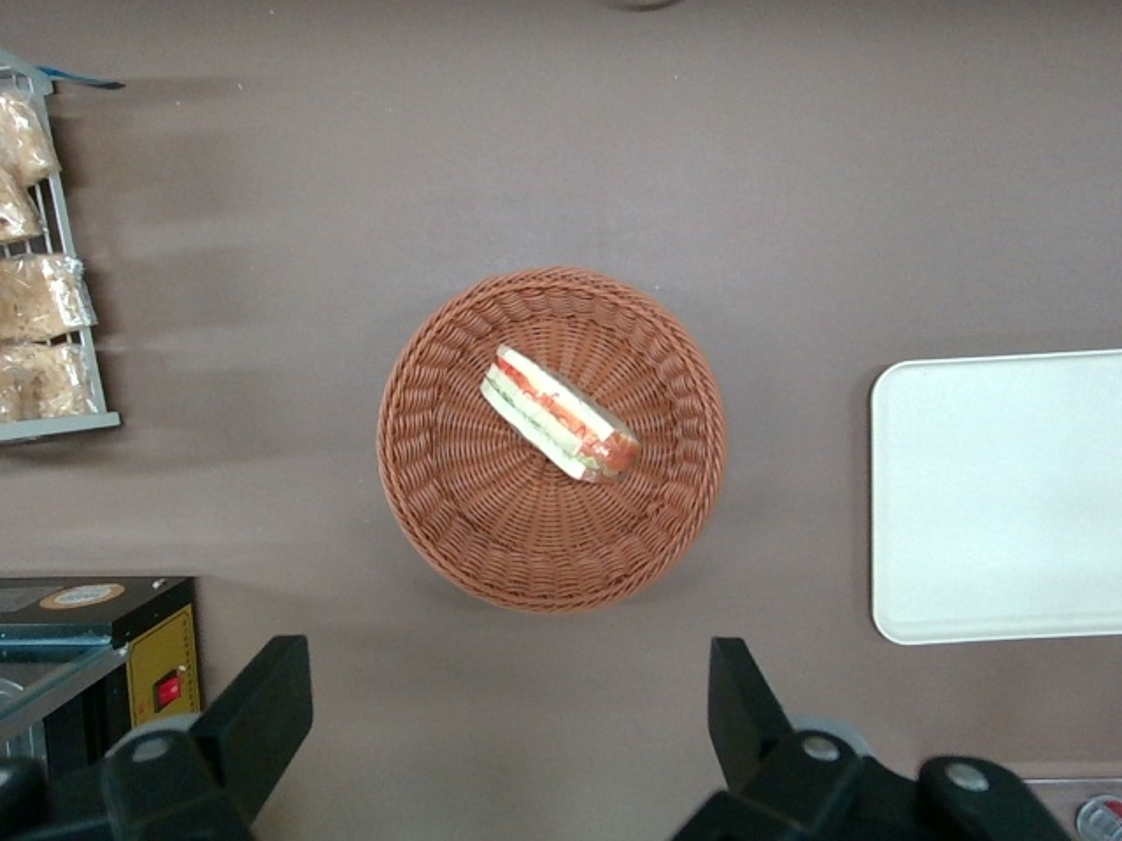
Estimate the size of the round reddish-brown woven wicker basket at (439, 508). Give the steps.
True size ~ 29.3 cm
Edge pixels: (377, 439), (726, 439)
Apparent size = 726 - 377 = 349 px
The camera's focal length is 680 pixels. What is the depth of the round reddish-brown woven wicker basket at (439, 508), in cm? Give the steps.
Depth = focal length * true size / apparent size = 680 * 29.3 / 349 = 57.1 cm
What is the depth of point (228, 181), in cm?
60.8
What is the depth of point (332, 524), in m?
0.639
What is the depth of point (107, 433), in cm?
63.3
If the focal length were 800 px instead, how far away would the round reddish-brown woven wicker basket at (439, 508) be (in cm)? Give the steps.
Depth = focal length * true size / apparent size = 800 * 29.3 / 349 = 67.2 cm
